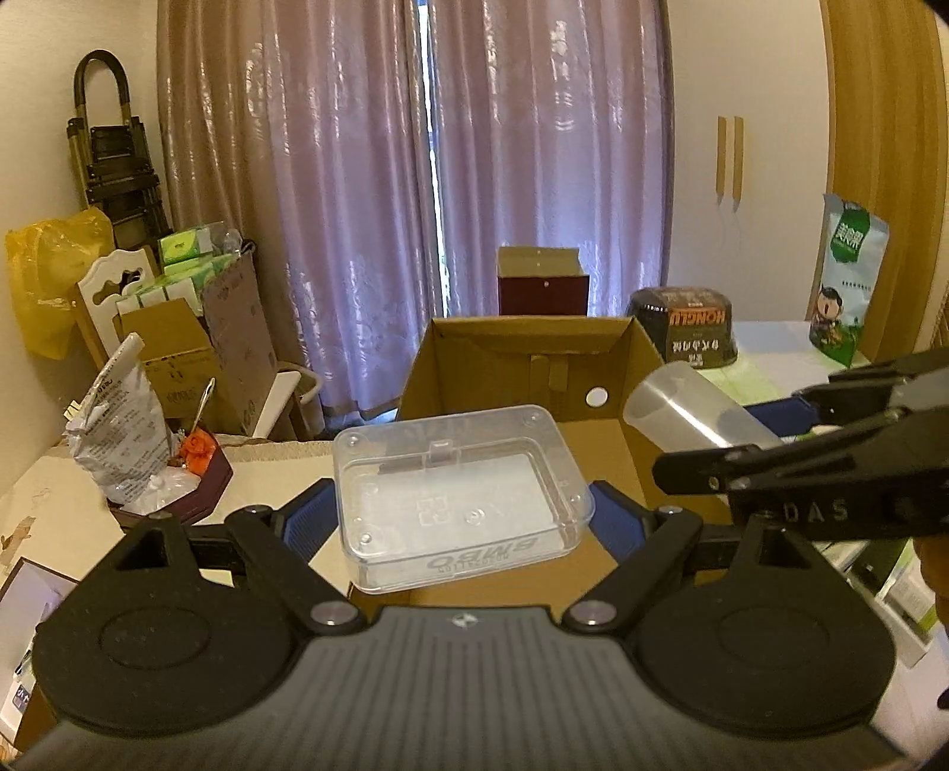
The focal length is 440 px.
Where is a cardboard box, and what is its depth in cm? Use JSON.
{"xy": [538, 282], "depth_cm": 49.4}
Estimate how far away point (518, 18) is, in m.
1.089
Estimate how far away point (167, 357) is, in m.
0.855
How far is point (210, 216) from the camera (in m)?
1.458
